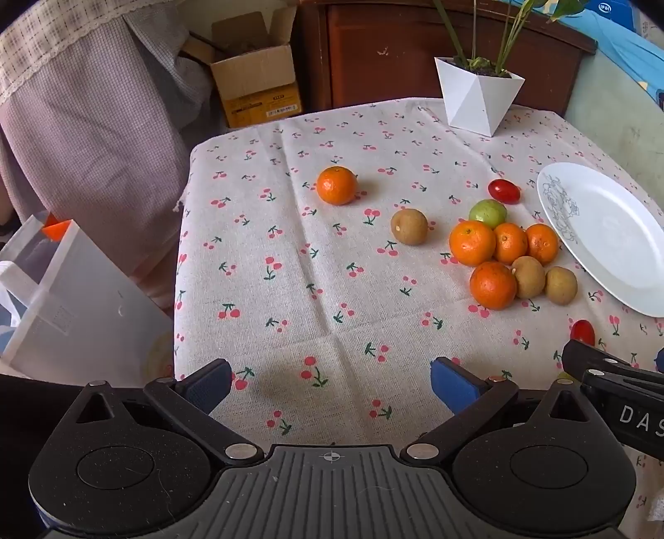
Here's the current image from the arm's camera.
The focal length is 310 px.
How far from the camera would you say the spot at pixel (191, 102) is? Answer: Roughly 36.8 centimeters.
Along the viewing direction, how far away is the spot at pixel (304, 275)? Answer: About 20.2 centimeters.
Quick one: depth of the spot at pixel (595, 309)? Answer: Around 17.6 centimeters.
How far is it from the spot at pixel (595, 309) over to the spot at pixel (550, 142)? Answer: I get 28.0 centimeters.
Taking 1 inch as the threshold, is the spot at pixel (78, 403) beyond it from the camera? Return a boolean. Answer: true
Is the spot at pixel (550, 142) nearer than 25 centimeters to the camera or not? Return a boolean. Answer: false
